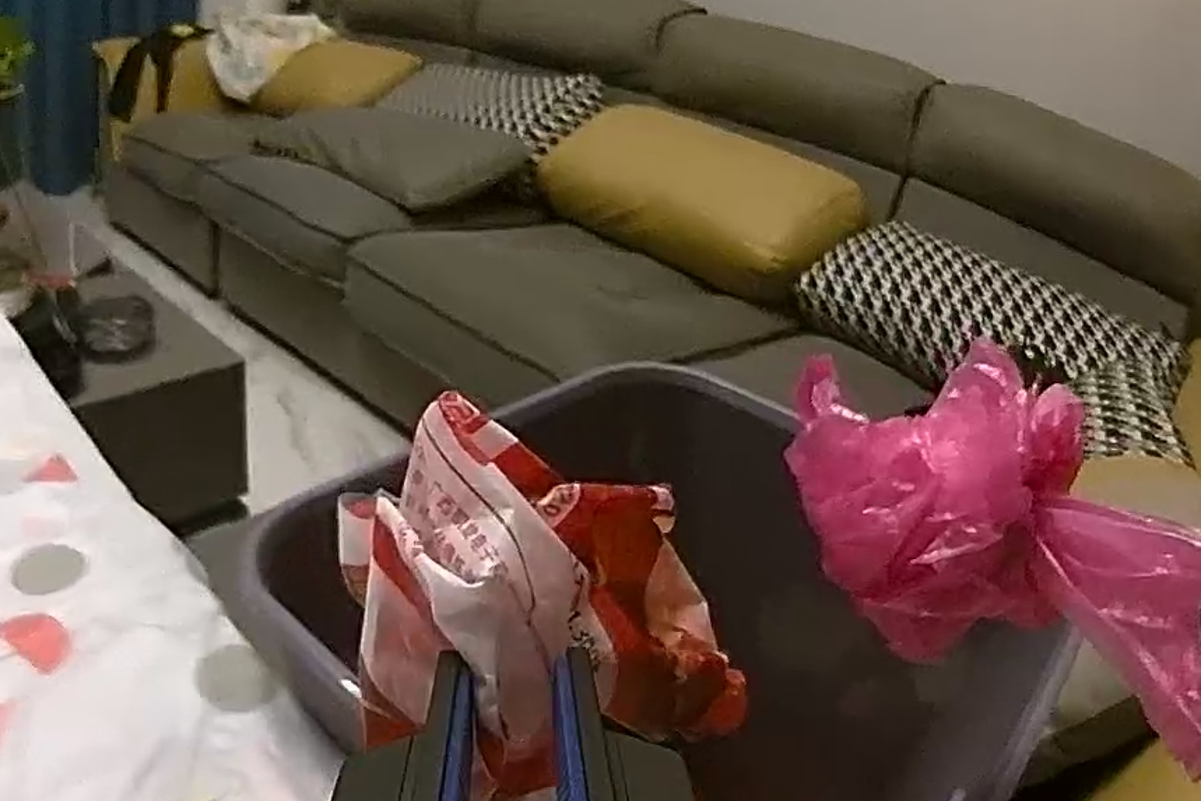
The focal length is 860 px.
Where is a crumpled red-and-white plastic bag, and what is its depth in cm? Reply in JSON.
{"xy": [526, 559], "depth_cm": 11.6}
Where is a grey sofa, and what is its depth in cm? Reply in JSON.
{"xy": [586, 249], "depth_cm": 158.9}
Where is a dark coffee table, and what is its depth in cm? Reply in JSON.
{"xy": [134, 378], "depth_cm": 90.9}
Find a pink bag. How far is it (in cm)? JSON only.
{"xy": [945, 503], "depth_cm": 13.7}
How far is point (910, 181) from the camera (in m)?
1.485
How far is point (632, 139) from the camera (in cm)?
163.2
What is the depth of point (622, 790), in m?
0.087
